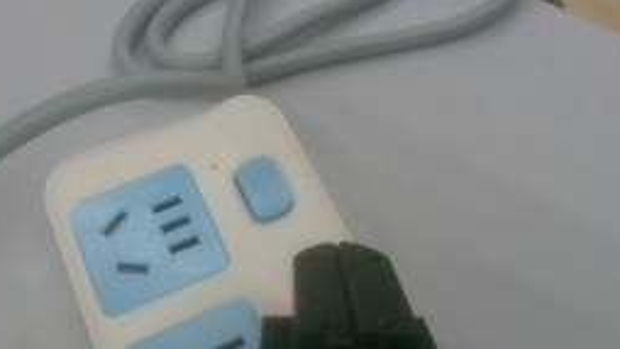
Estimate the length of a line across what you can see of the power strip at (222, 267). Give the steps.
True size ~ 6.9 cm
Edges: (85, 317), (340, 224)
Size in pixels = sqrt((340 - 85)**2 + (317 - 224)**2) = 271 px
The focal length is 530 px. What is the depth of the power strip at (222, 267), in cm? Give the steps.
Distance from the camera = focal length * true size / size in pixels = 530 * 6.9 / 271 = 13.5 cm
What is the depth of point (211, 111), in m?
0.154
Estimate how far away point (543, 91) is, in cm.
19.5
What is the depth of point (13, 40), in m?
0.195
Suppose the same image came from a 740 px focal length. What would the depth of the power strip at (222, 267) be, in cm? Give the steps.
Distance from the camera = focal length * true size / size in pixels = 740 * 6.9 / 271 = 18.8 cm
